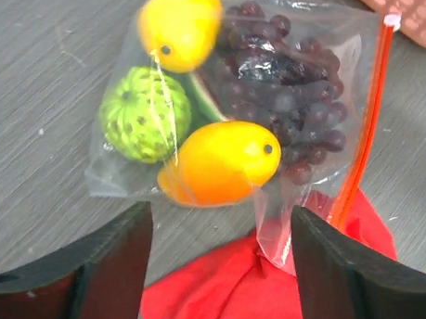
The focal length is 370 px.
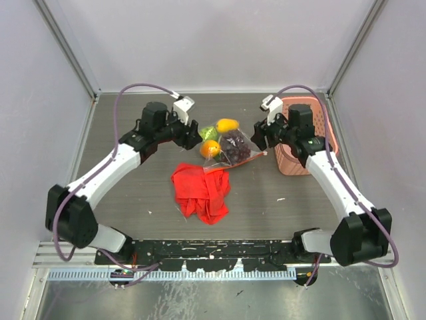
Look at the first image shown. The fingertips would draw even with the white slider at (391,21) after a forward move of 23.9 centimeters.
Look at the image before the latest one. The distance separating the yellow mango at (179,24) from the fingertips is 18.3 centimeters.
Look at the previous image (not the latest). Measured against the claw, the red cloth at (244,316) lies right.
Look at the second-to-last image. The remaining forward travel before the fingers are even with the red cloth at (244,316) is 0.8 centimeters.
